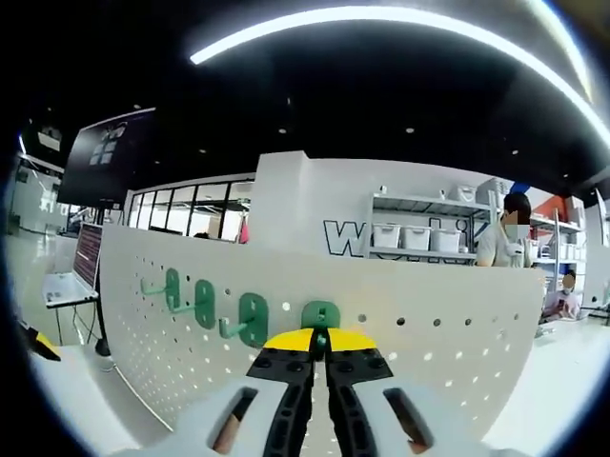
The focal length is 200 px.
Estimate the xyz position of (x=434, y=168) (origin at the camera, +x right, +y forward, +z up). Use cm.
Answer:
(164.5, 238.7, 91.2)

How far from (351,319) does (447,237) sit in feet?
7.18

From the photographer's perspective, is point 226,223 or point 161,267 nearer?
point 161,267

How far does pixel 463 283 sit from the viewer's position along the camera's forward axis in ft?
0.35

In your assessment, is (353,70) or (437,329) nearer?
(437,329)

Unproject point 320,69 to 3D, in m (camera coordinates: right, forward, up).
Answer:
(0.039, 1.558, 1.692)

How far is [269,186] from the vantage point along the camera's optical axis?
9.156 feet

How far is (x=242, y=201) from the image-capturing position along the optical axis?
3.61m

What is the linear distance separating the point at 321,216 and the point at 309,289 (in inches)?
101.23

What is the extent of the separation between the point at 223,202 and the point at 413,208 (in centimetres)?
344.2

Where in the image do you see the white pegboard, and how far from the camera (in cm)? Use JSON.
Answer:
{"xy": [430, 343], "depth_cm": 10.6}

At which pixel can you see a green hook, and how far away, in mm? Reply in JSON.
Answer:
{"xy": [322, 316], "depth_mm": 122}

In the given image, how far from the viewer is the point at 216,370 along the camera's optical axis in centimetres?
14.0

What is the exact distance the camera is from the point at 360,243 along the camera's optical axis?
2.50m

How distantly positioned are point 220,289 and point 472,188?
2752 mm

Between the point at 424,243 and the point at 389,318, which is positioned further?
the point at 424,243

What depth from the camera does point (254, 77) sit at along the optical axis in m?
1.67

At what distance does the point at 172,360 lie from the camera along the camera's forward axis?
15.6cm

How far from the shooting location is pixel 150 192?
14.143 ft
